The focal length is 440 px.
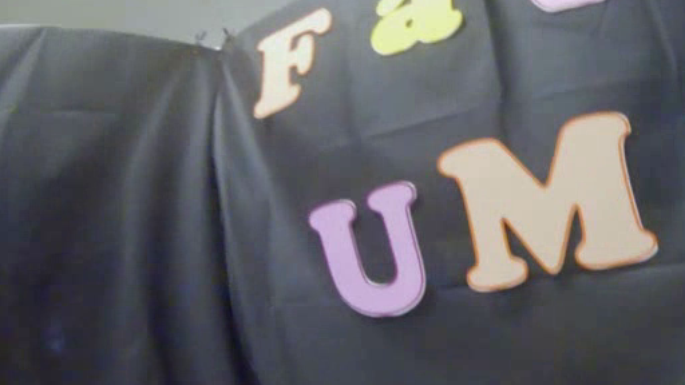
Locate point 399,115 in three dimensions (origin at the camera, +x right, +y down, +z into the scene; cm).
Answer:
(10.8, -18.3, 90.5)

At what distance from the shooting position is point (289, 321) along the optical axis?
1.055 meters

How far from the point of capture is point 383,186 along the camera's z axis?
0.907 meters

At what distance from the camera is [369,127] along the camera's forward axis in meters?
0.948

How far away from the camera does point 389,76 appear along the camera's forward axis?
93.6 cm

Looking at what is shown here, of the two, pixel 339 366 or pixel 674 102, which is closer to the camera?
pixel 674 102

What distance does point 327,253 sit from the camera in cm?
98.9

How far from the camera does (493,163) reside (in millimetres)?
764

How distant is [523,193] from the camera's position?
28.43 inches

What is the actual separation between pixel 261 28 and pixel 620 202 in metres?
1.172

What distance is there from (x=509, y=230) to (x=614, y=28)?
1.607 feet

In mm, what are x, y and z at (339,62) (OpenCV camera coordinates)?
(-34, -362, 1040)

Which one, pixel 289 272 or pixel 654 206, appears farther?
pixel 289 272

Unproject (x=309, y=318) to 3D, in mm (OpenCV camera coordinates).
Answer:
(-89, 333, 1013)

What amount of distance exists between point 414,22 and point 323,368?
93.3cm

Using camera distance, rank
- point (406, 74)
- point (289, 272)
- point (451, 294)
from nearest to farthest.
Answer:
point (451, 294) → point (406, 74) → point (289, 272)

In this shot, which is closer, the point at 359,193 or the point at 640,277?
the point at 640,277

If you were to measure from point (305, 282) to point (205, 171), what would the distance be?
0.543m

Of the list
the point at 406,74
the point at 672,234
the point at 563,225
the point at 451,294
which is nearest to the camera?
the point at 672,234

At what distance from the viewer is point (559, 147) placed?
692 millimetres

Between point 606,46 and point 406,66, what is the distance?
409mm

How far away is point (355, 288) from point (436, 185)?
0.311 m

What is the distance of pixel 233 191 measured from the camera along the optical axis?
123.9 centimetres
